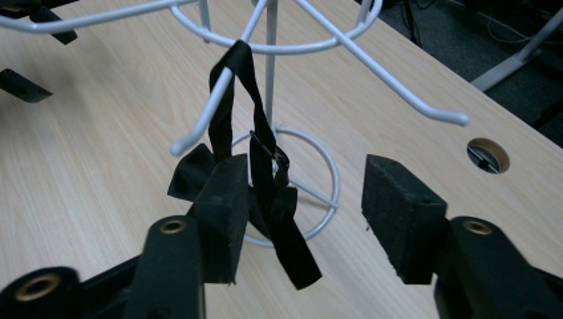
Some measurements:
- point column 395, row 64 depth estimate: 0.403m
- estimated depth of point column 89, row 258: 0.260m
- point column 162, row 214 camera range: 0.283m
